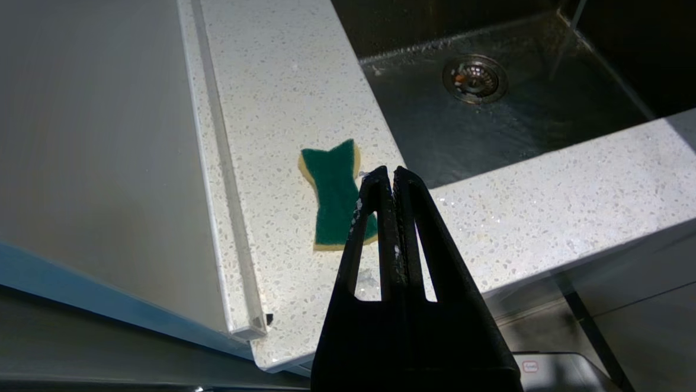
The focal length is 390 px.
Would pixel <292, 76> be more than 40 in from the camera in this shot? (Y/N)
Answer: N
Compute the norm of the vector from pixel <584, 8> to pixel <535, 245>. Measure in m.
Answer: 0.631 m
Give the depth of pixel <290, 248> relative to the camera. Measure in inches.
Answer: 12.6 in
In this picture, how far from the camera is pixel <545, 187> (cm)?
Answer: 33.7 cm
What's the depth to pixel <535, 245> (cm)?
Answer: 31.2 cm
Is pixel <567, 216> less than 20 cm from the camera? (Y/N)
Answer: N
